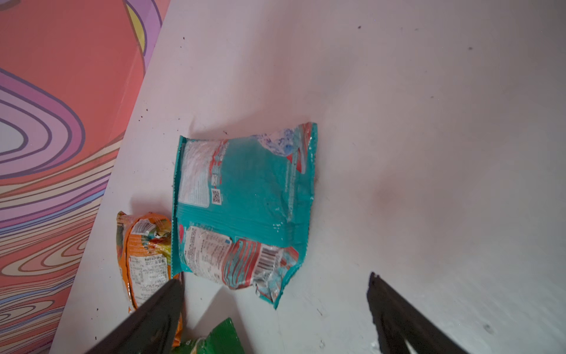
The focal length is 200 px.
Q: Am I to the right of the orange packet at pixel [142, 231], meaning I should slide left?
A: yes
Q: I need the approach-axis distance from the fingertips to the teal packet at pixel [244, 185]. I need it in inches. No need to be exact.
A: Looking down the gripper's axis, the fingertips are behind the teal packet at pixel [244, 185] by 3 in.
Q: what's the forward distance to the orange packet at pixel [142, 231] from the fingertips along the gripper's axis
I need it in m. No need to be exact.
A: The remaining forward travel before the fingers are even with the orange packet at pixel [142, 231] is 0.11 m.
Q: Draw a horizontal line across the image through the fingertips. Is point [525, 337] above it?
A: No.
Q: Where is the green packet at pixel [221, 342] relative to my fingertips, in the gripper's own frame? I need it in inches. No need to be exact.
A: In the end effector's own frame, reaching the green packet at pixel [221, 342] takes a move of 2 in to the left, 4 in down and 1 in forward.
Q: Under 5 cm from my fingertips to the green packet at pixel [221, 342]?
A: no
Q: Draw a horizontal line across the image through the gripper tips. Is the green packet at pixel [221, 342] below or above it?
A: The green packet at pixel [221, 342] appears below the gripper tips in the image.
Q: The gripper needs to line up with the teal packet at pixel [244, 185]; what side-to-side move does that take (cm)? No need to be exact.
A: The off-center distance of the teal packet at pixel [244, 185] from the gripper centerline is 2 cm to the left.
